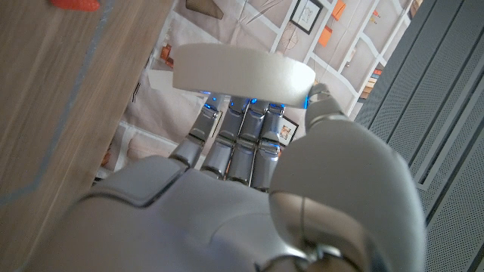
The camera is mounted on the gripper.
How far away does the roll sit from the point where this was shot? 3.6 inches
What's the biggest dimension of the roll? 3.5 inches
